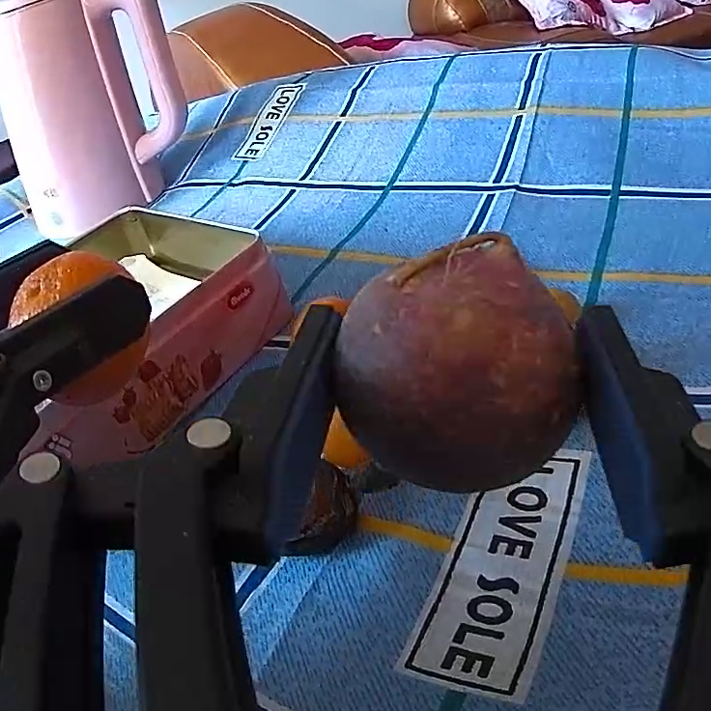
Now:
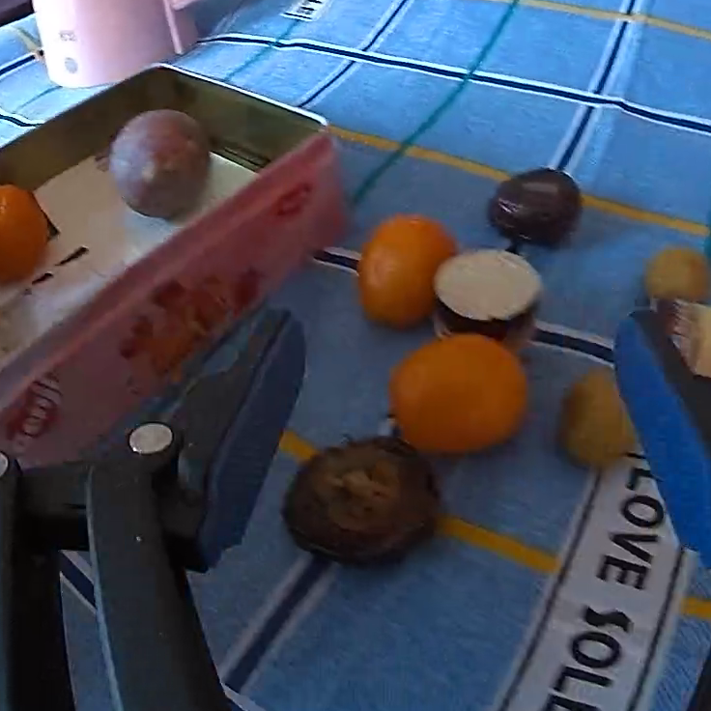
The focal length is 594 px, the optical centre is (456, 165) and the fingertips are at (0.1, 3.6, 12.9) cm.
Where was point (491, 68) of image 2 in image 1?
[406, 177]
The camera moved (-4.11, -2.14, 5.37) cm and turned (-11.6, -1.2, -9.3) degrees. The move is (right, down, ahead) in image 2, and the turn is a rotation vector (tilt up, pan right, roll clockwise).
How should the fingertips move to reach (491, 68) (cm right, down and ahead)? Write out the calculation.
Match in image 1: (406, 177)
Lens distortion: small
With the camera's turn undone = (406, 177) rotated by (11.6, 1.2, 9.3) degrees = (426, 49)
Shift in x = 426 − 491 = -65 px
Pixels from centre = 426 − 456 = -30 px
Depth = (focal length × move right − pixels from centre × move ahead) ÷ shift = (594 × (-4.11) − (-30) × 5.37) ÷ (-65) = (-2441.34 − (-161.1)) ÷ (-65) = -2280.24 ÷ (-65) = 35.1 cm
Right of the camera = (x − centre x) × depth ÷ focal length = (491 − 456) × 35.1 ÷ 594 = 2.1 cm
Down from the camera = (y − centre y) × depth ÷ focal length = (68 − 165) × 35.1 ÷ 594 = -5.7 cm
Offset = (right, down, depth) − fingertips = (2.1, -5.7, 35.1) − (0.1, 3.6, 12.9) = (2.0, -9.3, 22.2) cm
Would the fingertips close on that exact spot? no
